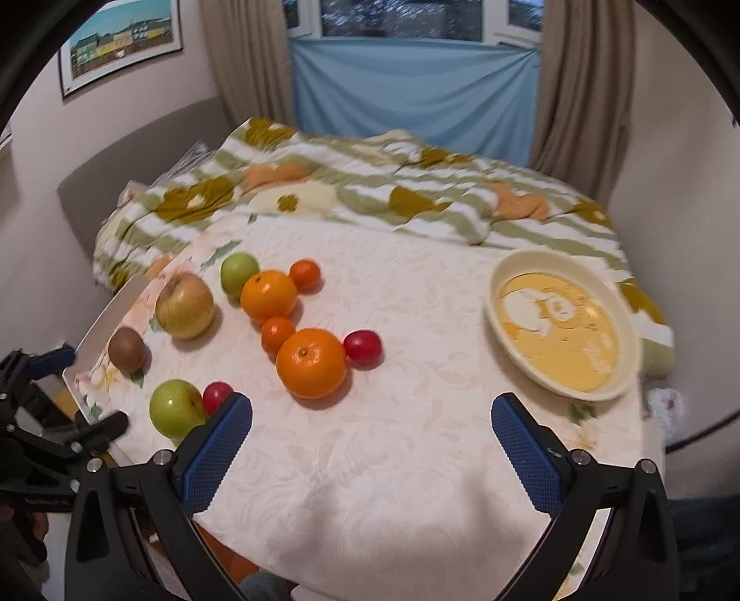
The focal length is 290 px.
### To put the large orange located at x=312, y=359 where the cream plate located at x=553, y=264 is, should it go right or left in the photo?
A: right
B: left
A

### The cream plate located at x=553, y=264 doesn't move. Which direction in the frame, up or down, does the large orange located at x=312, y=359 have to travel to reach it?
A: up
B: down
A

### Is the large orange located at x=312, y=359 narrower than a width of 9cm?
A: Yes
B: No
A

